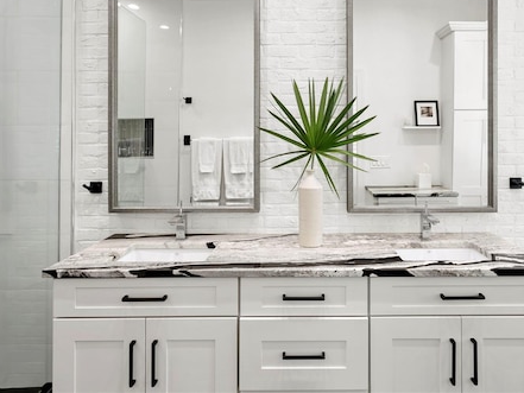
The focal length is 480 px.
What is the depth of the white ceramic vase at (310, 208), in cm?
213.7
